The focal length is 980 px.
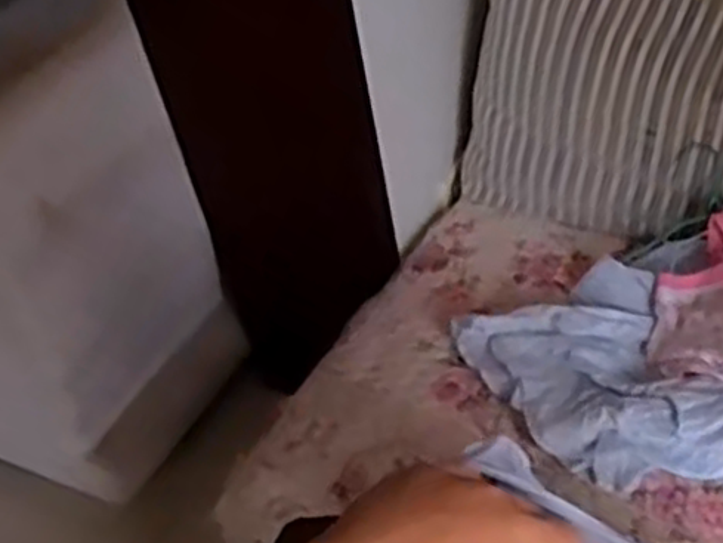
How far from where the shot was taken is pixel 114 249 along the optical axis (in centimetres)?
136.6

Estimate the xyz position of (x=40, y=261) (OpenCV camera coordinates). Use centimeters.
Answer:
(-38.7, -1.2, 128.6)

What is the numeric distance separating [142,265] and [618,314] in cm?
67.0

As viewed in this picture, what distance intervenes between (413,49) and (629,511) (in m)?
0.696

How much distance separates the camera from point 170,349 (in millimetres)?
1590

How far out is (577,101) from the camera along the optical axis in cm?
132.4

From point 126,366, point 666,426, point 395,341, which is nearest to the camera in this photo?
point 666,426

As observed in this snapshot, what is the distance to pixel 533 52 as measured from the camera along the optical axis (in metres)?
1.353

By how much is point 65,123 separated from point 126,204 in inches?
7.26

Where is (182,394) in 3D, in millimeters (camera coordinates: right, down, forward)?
(-276, 196, 1618)

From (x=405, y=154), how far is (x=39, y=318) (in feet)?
1.773

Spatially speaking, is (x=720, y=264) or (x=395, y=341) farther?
(x=395, y=341)

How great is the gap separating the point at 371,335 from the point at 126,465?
0.537 m

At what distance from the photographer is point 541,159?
139.0 cm

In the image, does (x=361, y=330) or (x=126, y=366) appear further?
(x=126, y=366)

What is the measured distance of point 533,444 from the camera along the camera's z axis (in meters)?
1.094

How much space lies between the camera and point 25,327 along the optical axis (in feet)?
4.602

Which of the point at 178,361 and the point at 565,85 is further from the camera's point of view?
the point at 178,361

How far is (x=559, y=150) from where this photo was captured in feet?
4.471

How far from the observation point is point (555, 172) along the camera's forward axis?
1.381 meters

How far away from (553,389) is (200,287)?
2.147 ft

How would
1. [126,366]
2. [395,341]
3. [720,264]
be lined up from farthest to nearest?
[126,366]
[395,341]
[720,264]

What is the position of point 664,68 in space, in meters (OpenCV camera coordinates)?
(0.397, -0.266, 1.245)
